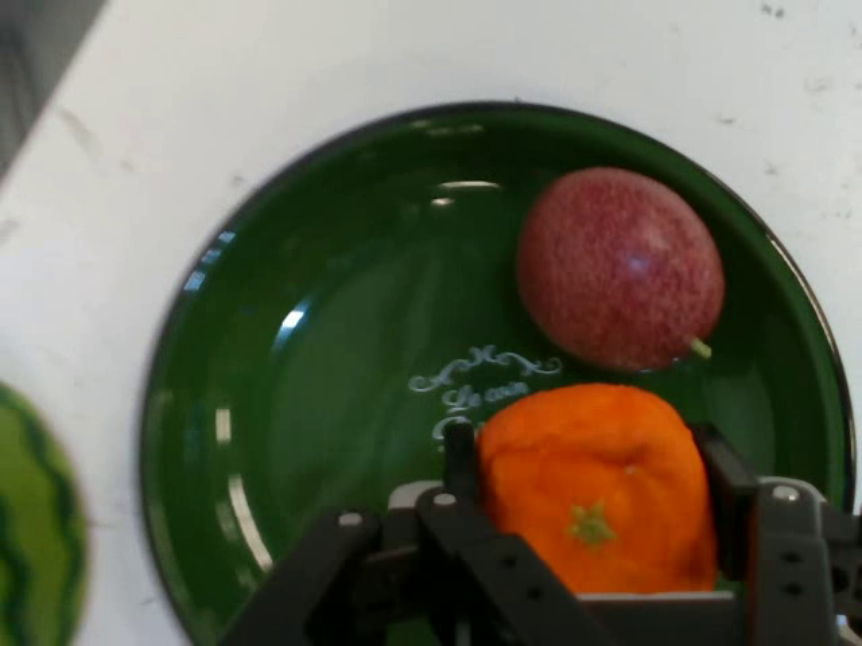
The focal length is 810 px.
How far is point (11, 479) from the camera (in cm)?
27.2
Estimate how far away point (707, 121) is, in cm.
30.2
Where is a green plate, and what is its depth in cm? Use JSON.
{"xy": [348, 316], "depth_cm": 30.0}
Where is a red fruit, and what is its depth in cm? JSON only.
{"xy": [621, 276], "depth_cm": 23.5}
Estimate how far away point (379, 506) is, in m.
0.282
